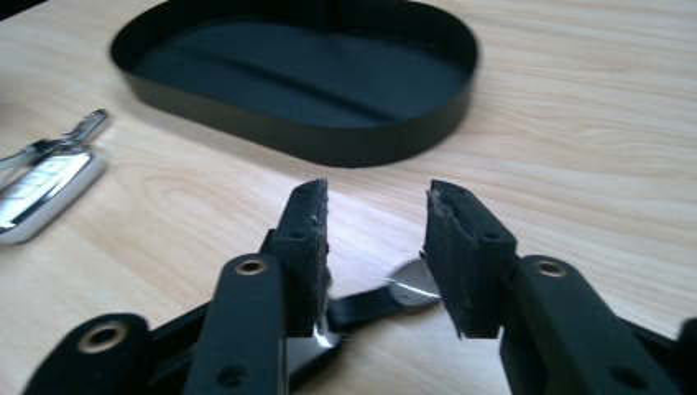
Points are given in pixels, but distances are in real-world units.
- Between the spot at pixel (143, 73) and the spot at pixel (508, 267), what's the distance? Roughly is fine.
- 0.33 m
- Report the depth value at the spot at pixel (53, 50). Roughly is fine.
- 0.36 m
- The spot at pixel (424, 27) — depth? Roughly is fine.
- 0.27 m
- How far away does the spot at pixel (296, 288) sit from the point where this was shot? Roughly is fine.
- 0.08 m
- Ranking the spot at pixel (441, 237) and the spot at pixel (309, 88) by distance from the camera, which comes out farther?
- the spot at pixel (309, 88)
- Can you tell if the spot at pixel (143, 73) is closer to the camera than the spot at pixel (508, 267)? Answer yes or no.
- no
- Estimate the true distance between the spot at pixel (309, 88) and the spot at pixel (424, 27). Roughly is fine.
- 0.10 m
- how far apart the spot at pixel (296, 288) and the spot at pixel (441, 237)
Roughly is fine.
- 0.04 m
